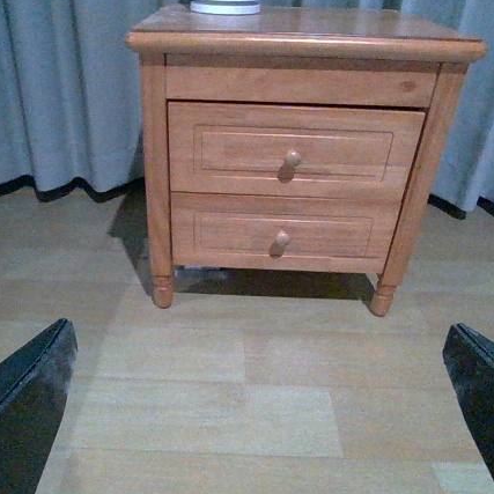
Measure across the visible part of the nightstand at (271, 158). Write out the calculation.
True span ≈ 42.2 cm
Opposite edges: (144, 155), (436, 164)
Span in pixels = √((436 - 144)² + (164 - 155)²) = 292 px
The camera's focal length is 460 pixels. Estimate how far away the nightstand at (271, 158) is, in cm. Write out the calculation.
Depth = focal length × true span / span in pixels = 460 × 42.2 / 292 = 66.5 cm
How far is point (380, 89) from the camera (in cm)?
61.7
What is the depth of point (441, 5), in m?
0.87
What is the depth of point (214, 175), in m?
0.69
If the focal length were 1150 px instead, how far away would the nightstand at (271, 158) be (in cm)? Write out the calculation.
Depth = focal length × true span / span in pixels = 1150 × 42.2 / 292 = 166.2 cm
